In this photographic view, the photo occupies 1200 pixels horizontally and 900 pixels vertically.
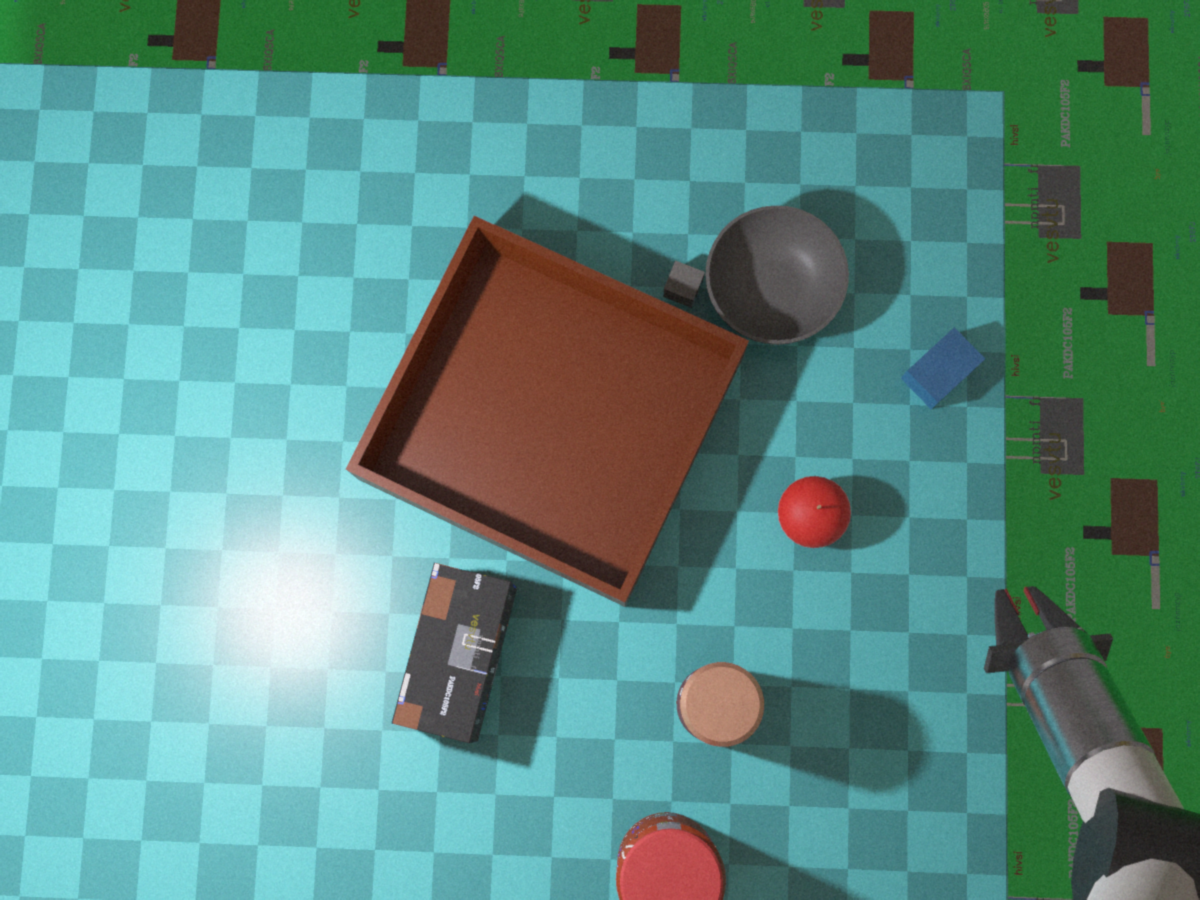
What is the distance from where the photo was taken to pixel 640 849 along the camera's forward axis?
117.6 cm

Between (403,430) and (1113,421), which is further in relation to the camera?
(1113,421)

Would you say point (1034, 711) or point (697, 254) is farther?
point (697, 254)

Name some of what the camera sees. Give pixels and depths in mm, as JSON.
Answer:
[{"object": "bowl", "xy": [777, 274], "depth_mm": 1396}, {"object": "box", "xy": [455, 653], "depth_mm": 1277}]

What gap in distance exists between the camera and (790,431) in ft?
4.517

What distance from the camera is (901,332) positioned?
138.9 centimetres

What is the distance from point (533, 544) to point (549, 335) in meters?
0.189

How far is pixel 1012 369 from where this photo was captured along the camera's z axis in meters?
2.344

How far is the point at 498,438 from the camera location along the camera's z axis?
1.378 metres

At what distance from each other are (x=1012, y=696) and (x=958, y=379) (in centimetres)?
105.1

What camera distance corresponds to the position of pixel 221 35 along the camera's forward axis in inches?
96.63

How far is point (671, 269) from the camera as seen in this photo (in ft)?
4.602

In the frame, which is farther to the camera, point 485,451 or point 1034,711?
point 485,451

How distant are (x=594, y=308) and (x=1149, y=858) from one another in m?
0.703

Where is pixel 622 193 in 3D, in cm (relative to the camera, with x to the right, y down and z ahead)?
(2.1, -23.4, 141.5)

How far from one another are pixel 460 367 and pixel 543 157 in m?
0.210

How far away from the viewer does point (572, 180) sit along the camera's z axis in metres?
1.418

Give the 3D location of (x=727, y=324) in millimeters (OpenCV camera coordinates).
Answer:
(111, -110, 1354)
